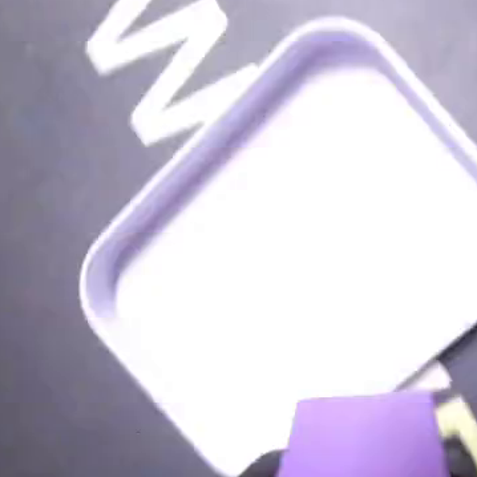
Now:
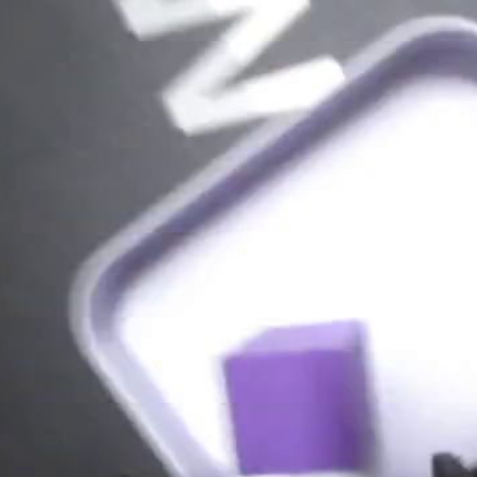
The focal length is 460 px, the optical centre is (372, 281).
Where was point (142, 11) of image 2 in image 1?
[107, 53]
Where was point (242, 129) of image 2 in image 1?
[190, 133]
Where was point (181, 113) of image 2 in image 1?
[142, 130]
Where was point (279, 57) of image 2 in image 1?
[210, 73]
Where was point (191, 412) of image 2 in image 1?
[179, 369]
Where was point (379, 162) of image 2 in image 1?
[300, 144]
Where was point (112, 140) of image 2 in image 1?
[96, 157]
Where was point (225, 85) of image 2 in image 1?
[172, 102]
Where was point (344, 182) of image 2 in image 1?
[275, 164]
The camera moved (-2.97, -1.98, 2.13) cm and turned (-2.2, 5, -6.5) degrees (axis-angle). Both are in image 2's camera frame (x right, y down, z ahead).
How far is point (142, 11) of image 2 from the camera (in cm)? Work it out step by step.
In image 1: (107, 53)
Lens distortion: small
Without the rotation = (107, 53) rotated by (2.2, -5, 6.5) degrees = (75, -16)
Shift in x = 75 − 142 = -67 px
Pixels from centre = 75 − 372 = -297 px
Depth = (focal length × move right − pixels from centre × move ahead) / shift = (460 × (-2.97) − (-297) × 2.13) / (-67) = (-1366.2 − (-632.61)) / (-67) = -733.59 / (-67) = 10.9 cm
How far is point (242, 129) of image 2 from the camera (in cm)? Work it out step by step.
In image 1: (190, 133)
Lens distortion: small
Without the rotation = (190, 133) rotated by (2.2, -5, 6.5) degrees = (159, 84)
Shift in x = 159 − 242 = -83 px
Pixels from centre = 159 − 372 = -213 px
Depth = (focal length × move right − pixels from centre × move ahead) / shift = (460 × (-2.97) − (-213) × 2.13) / (-83) = (-1366.2 − (-453.69)) / (-83) = -912.51 / (-83) = 11.0 cm
